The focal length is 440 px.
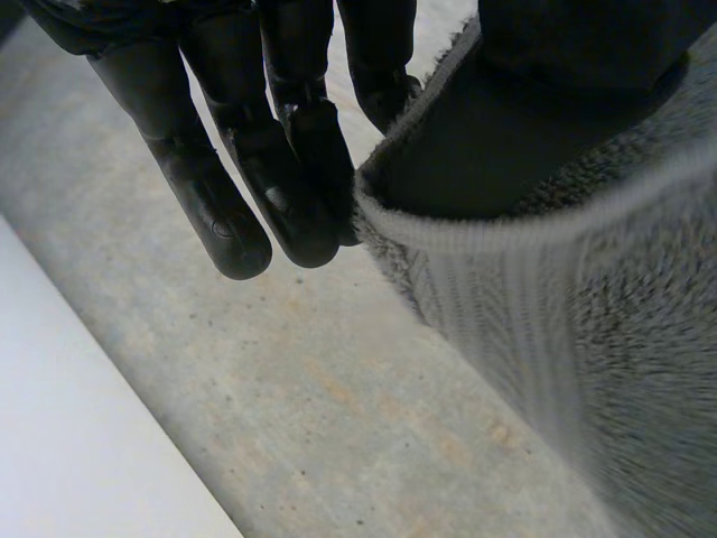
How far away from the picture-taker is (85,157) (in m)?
0.810

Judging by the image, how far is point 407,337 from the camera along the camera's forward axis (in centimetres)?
57.0

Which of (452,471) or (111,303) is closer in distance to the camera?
(452,471)

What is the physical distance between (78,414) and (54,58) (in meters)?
0.743

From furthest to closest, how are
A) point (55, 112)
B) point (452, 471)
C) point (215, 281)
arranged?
1. point (55, 112)
2. point (215, 281)
3. point (452, 471)

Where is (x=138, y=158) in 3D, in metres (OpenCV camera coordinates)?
(-0.389, -0.201, 0.770)

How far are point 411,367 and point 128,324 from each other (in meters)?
0.464

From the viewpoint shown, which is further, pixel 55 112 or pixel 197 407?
pixel 55 112

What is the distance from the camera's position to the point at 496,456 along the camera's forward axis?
50.5 centimetres

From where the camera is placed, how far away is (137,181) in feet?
2.499

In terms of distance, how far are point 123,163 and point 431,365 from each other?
0.641 meters

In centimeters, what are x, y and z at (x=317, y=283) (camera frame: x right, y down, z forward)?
(-5.9, 1.5, 62.4)

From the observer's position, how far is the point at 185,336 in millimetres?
669

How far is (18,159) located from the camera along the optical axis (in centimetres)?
86.5

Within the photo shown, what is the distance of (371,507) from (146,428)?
13.89 inches

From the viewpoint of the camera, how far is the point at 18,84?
923mm

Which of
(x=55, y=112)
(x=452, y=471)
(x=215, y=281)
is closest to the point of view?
(x=452, y=471)

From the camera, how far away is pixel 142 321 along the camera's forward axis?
698 mm

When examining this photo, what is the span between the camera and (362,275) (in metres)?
0.607

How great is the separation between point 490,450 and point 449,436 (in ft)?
0.157

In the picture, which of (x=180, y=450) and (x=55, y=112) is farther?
(x=55, y=112)

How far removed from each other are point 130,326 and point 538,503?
63.0 centimetres

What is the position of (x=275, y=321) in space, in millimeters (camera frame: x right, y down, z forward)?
(-121, 69, 631)
